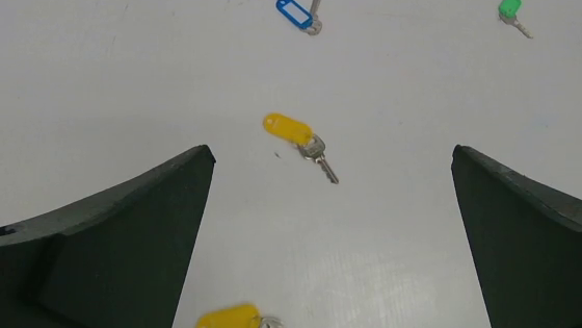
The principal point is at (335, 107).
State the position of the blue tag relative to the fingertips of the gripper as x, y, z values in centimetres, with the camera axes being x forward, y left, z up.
(30.4, 5.1, 12.9)
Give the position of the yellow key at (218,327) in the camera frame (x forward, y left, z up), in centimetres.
(31.1, 8.9, -16.9)
